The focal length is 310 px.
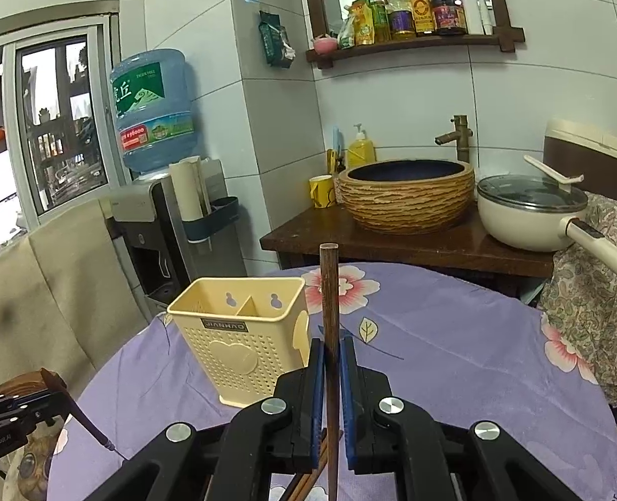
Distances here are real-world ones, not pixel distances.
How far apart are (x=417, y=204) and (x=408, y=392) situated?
18.40 inches

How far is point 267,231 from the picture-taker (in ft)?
3.258

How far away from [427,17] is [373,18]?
0.180 m

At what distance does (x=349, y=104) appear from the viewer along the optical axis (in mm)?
1066

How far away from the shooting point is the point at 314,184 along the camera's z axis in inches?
42.65

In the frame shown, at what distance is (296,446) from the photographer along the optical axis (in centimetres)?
6.6

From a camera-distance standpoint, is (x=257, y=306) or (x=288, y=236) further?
(x=288, y=236)

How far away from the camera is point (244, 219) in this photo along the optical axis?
1.022 metres

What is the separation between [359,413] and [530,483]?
5.0cm

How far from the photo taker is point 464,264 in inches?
24.19

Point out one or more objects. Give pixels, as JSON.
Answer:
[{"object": "dark wooden chopstick", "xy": [330, 331]}]

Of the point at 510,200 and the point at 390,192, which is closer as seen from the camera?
the point at 510,200

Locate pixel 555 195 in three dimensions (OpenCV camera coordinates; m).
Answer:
(0.520, -0.128, 0.497)

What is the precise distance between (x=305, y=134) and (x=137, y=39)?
2.748 ft

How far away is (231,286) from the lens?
349mm

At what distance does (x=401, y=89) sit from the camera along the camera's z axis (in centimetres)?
94.2

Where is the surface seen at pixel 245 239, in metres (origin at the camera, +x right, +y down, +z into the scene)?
(-0.221, -0.038, 1.065)

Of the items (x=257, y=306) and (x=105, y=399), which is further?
(x=105, y=399)
